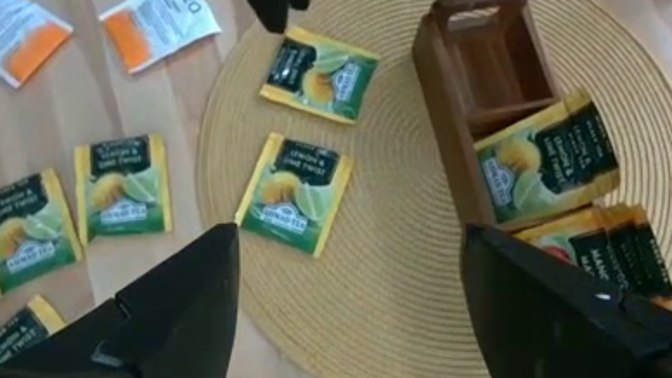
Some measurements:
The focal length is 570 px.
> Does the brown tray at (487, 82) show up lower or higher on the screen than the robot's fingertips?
Higher.
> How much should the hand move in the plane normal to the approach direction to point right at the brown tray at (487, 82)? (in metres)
Right by 0.124 m; down by 0.042 m.
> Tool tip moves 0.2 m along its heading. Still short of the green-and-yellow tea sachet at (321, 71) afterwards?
Yep.
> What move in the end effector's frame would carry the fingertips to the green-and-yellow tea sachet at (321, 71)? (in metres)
Left by 0.002 m; down by 0.036 m; forward by 0.335 m.
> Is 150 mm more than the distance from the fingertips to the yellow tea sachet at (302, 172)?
Nope.
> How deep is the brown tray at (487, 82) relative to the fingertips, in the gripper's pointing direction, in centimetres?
32.3 cm.
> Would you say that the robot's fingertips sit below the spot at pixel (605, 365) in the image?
Nope.
